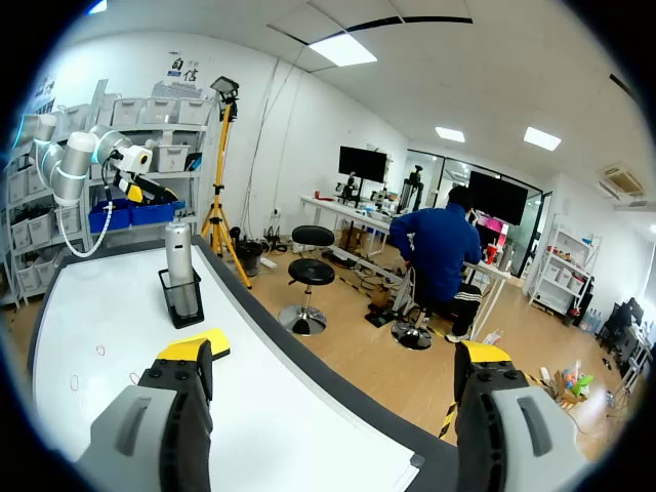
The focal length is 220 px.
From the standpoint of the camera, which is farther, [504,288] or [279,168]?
[504,288]

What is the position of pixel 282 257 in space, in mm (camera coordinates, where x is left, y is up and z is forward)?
(627, -83, 2611)

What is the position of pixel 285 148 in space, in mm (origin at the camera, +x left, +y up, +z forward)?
(680, 1461, 2774)

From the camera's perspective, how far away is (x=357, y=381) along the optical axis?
1152 mm

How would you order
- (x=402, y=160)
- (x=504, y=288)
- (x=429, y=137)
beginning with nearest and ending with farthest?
(x=504, y=288) < (x=429, y=137) < (x=402, y=160)

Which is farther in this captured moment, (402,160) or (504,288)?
(402,160)

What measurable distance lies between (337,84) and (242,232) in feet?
9.258

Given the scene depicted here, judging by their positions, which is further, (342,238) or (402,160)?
(402,160)

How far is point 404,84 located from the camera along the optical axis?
2.299m

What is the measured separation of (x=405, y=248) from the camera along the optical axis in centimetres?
143.6

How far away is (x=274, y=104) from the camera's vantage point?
234.2 centimetres

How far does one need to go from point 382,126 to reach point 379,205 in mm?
2955

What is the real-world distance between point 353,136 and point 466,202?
308.8cm

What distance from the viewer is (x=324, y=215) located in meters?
3.745

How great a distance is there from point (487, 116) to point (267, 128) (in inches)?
129.78

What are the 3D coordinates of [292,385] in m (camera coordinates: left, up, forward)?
(0.065, -0.215, 0.292)

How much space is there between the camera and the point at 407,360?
137.1 cm

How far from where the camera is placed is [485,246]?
4.687 feet

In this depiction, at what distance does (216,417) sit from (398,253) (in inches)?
151.23

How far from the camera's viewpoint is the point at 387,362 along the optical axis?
4.398 ft

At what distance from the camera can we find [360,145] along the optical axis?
3903 millimetres

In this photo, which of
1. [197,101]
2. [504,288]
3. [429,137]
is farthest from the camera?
[429,137]

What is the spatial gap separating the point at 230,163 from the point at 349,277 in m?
2.007
